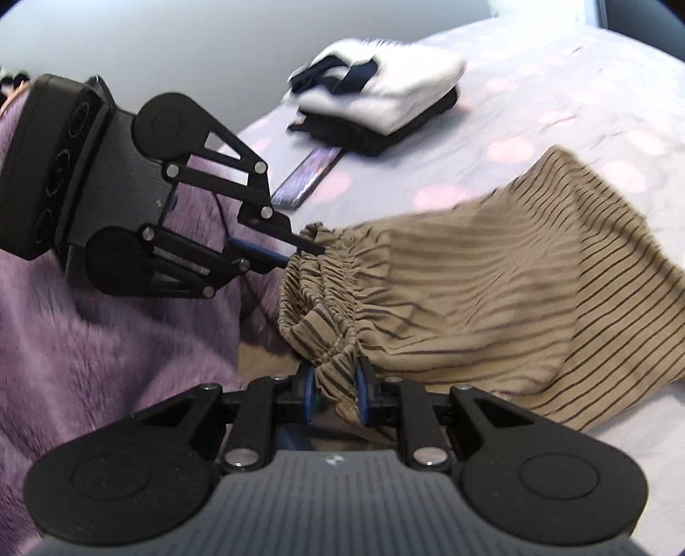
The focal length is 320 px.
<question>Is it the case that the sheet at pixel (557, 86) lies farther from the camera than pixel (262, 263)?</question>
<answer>Yes.</answer>
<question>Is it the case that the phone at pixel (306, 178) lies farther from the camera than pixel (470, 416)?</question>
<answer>Yes.</answer>
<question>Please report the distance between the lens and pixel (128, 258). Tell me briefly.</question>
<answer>Looking through the camera, pixel (128, 258) is about 15.1 centimetres away.</answer>
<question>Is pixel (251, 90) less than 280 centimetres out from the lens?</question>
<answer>Yes.</answer>
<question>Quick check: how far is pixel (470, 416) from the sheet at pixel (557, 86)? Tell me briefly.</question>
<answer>The distance separating pixel (470, 416) and the sheet at pixel (557, 86) is roughly 73.2 centimetres.</answer>
